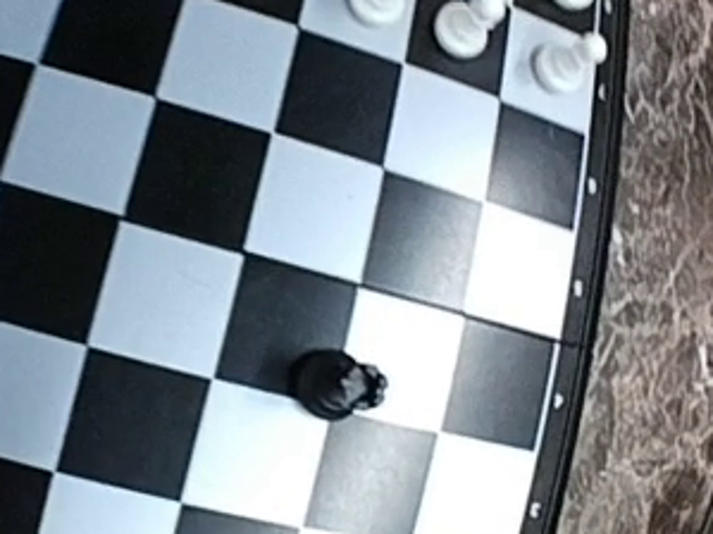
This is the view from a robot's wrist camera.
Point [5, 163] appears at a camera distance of 18 cm.
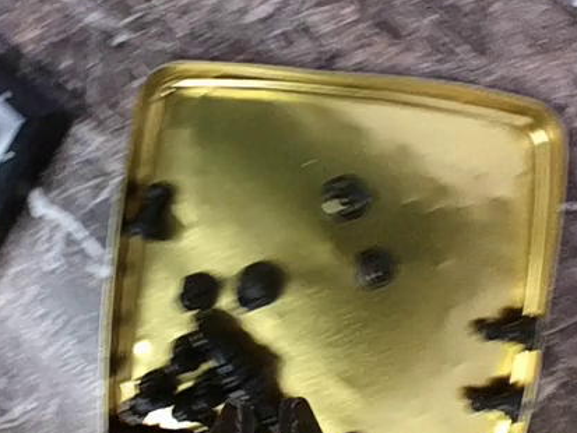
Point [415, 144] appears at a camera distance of 19 cm.
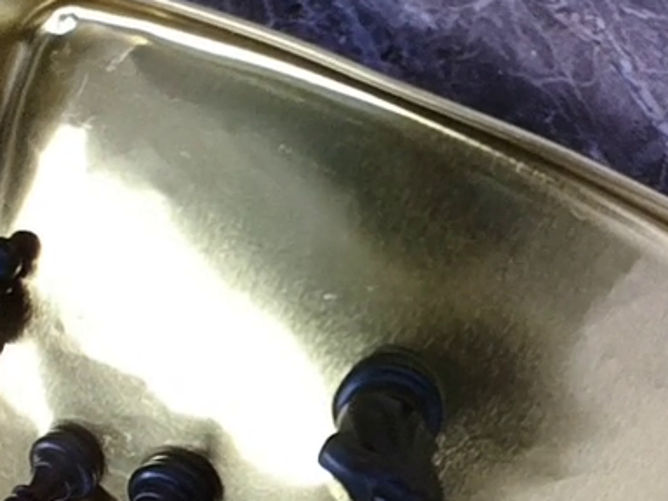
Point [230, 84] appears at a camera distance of 9 cm.
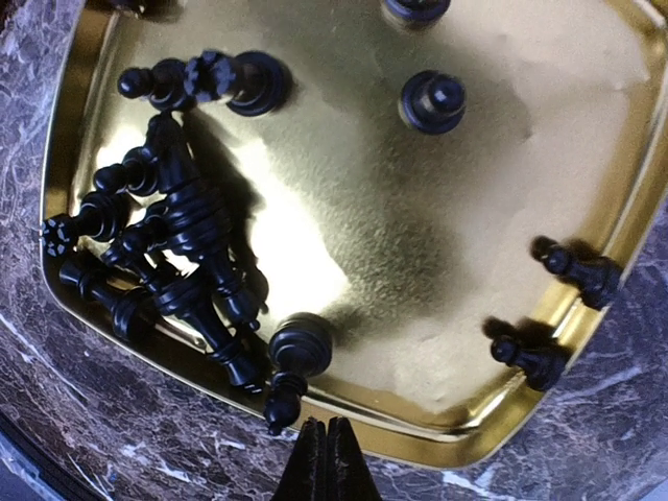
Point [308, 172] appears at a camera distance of 9 cm.
